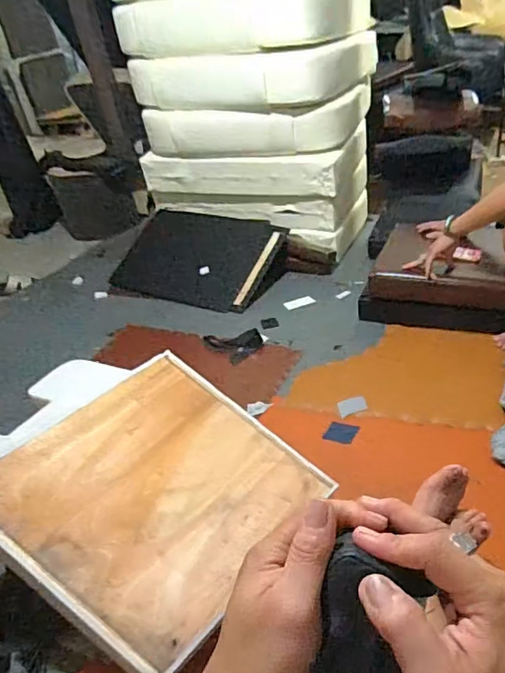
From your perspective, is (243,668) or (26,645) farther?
(26,645)

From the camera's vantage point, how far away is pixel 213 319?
6.465 feet

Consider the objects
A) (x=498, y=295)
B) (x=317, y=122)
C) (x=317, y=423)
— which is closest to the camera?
(x=317, y=423)

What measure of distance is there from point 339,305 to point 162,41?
123.5cm

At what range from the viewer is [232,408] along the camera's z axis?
1.163 m

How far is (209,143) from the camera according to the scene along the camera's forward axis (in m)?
2.294

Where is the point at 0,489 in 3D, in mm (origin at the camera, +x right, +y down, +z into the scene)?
(-448, 290, 954)

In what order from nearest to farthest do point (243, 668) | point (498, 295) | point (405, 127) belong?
point (243, 668)
point (498, 295)
point (405, 127)

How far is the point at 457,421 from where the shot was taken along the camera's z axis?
1292mm

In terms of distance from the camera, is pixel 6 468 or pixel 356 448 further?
pixel 356 448

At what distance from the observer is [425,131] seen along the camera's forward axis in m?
2.606

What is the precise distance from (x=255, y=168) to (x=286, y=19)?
0.478 m

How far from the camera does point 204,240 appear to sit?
2.364 metres

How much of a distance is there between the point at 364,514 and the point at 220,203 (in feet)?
7.164

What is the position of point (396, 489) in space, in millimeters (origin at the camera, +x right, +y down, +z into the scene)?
(301, 324, 992)

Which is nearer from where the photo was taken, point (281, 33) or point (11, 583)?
point (11, 583)

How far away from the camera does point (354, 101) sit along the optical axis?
2.316 m

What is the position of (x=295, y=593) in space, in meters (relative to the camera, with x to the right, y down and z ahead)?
(0.022, 0.140, 0.250)

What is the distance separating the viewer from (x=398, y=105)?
8.630ft

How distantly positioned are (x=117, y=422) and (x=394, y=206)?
206.6 cm

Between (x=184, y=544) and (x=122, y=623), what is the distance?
0.591 ft

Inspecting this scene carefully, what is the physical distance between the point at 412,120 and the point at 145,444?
7.157 ft

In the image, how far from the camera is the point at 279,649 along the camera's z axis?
23.7 cm
